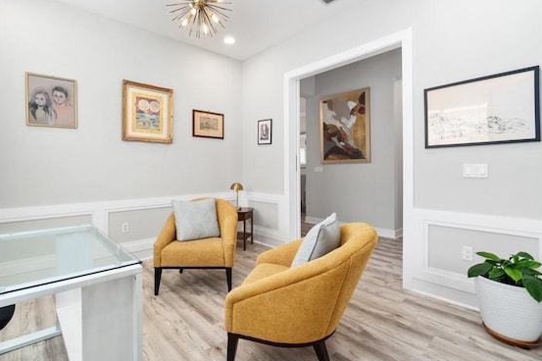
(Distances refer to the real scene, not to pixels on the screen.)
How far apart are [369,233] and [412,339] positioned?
970 millimetres

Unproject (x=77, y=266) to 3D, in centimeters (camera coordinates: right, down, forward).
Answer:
(-92, 41, 128)

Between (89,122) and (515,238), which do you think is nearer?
(515,238)

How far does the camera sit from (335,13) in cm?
309

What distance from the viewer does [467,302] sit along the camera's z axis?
2.40 metres

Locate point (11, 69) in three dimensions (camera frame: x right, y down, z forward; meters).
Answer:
(-2.49, -1.07, 2.47)

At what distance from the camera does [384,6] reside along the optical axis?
2733mm

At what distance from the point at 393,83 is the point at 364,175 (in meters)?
1.51

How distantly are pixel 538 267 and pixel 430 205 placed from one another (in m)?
0.79

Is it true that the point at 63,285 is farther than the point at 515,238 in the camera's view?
No

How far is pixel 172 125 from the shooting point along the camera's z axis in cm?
358

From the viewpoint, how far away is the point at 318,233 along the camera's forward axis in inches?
62.9

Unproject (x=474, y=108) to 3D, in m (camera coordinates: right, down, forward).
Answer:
(1.63, -0.58, 2.29)

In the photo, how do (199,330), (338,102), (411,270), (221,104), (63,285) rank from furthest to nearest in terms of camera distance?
1. (338,102)
2. (221,104)
3. (411,270)
4. (199,330)
5. (63,285)

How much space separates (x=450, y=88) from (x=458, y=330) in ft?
6.13

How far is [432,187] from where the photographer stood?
253 centimetres

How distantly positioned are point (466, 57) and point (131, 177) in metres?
3.58

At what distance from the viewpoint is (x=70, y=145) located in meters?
2.83

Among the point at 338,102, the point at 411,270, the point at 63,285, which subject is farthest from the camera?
the point at 338,102

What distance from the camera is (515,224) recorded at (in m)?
2.15

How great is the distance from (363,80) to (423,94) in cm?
236

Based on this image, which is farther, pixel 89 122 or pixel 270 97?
pixel 270 97

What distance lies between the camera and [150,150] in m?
3.43
